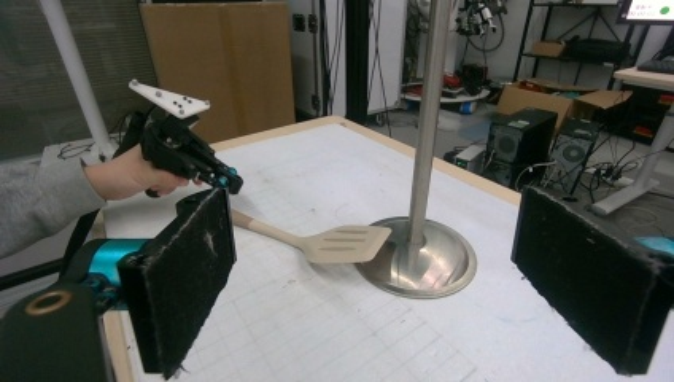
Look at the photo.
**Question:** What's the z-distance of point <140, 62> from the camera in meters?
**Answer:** 2.40 meters

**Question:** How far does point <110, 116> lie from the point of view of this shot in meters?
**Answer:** 2.42 meters

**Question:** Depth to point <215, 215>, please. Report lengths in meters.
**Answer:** 0.08 meters

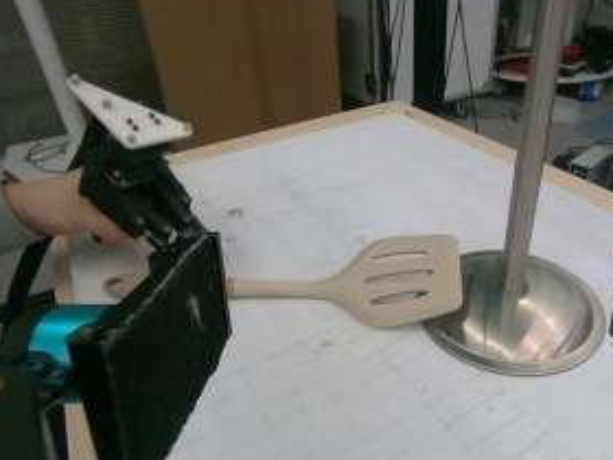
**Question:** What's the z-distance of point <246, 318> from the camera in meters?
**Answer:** 0.40 meters

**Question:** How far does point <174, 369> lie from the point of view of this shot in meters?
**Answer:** 0.08 meters

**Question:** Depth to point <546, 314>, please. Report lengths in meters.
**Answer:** 0.34 meters

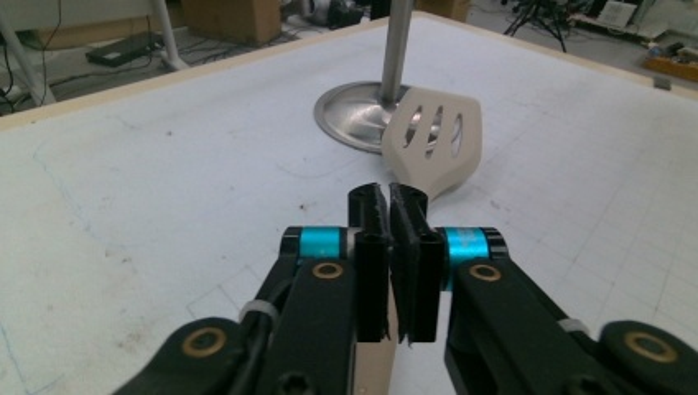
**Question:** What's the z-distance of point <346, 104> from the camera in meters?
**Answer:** 0.37 meters

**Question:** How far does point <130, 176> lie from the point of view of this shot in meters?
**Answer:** 0.27 meters

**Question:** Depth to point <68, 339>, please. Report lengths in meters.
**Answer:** 0.18 meters

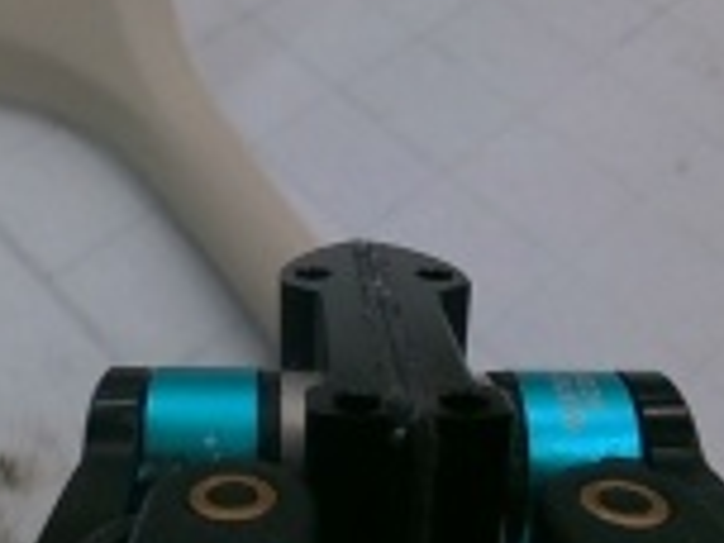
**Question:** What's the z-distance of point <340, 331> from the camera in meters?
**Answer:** 0.08 meters

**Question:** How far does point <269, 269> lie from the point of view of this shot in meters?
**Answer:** 0.14 meters

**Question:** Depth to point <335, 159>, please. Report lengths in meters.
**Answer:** 0.16 meters

